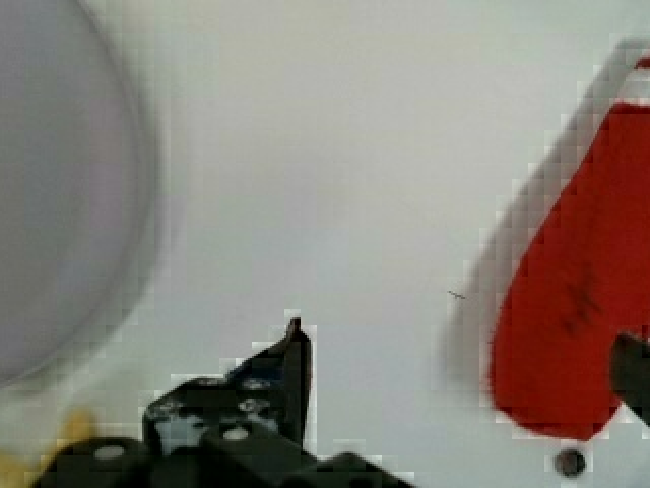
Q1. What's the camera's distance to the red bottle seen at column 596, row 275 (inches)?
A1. In camera coordinates, the red bottle seen at column 596, row 275 has a depth of 10.3 inches.

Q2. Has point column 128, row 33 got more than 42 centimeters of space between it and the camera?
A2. No

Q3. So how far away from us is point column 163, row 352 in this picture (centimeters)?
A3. Point column 163, row 352 has a depth from the camera of 28.8 centimeters.

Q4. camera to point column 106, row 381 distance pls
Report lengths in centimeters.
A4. The range from the camera to point column 106, row 381 is 29.2 centimeters.

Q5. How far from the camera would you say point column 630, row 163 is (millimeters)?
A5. The camera is separated from point column 630, row 163 by 261 millimeters.

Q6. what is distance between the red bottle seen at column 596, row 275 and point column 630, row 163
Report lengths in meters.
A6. Measured point to point, the red bottle seen at column 596, row 275 and point column 630, row 163 are 0.049 meters apart.

